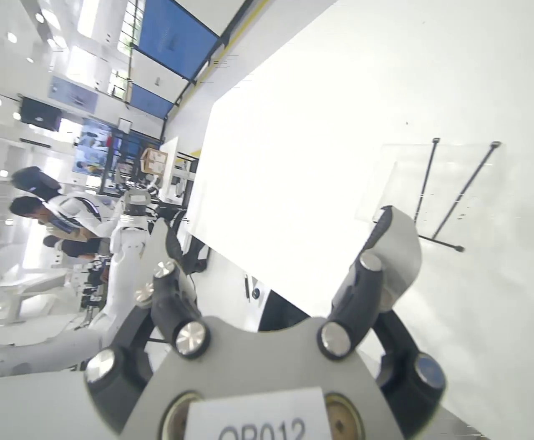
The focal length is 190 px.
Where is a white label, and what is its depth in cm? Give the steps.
Pixel: (295, 414)
Endpoints: (188, 413), (326, 413)
Size in pixels = 326 - 188 = 138 px
Physical size ~ 3.3 cm
Depth = focal length * physical size / size in pixels = 190 * 3.3 / 138 = 4.5 cm
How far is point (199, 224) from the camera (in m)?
0.698
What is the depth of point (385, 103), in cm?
26.5
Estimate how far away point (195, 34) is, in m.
2.551
